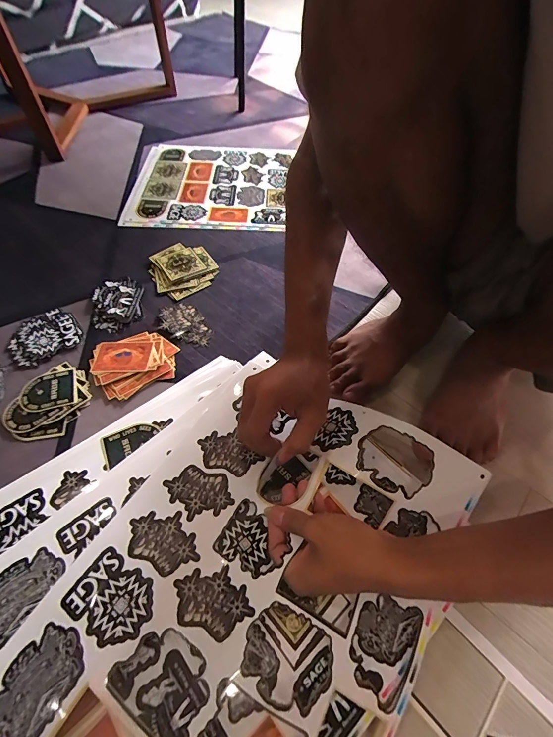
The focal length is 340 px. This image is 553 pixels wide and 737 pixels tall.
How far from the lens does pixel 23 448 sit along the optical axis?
16.33 inches

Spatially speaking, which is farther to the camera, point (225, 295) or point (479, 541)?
point (225, 295)

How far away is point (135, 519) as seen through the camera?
1.139 feet

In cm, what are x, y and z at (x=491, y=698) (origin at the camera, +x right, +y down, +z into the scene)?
(19.6, 30.1, 30.7)

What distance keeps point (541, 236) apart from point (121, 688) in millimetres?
528

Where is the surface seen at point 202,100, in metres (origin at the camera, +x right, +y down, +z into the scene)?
(-0.220, -0.796, 0.999)

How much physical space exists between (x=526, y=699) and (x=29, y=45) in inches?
75.09

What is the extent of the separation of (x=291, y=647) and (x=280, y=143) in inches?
39.34

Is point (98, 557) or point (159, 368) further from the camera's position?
point (159, 368)

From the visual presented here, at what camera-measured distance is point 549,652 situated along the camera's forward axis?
1.078 ft

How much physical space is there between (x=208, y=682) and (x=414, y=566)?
18.4cm

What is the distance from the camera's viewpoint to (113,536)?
13.23 inches

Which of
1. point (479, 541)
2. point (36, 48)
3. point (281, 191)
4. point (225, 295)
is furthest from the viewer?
point (36, 48)

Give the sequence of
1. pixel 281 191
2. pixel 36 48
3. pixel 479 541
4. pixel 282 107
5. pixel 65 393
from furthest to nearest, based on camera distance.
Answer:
pixel 36 48 > pixel 282 107 > pixel 281 191 > pixel 65 393 > pixel 479 541

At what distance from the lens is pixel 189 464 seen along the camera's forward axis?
384mm

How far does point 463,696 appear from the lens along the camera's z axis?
1.024ft

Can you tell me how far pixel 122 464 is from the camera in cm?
38.0

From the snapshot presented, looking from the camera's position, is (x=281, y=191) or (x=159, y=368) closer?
(x=159, y=368)

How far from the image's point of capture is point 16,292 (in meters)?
0.531

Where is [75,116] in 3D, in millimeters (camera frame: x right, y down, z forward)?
(-510, -640, 854)

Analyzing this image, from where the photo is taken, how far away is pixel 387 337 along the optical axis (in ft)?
1.548

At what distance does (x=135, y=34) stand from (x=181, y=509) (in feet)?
5.936

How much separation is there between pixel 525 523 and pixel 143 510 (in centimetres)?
34.7
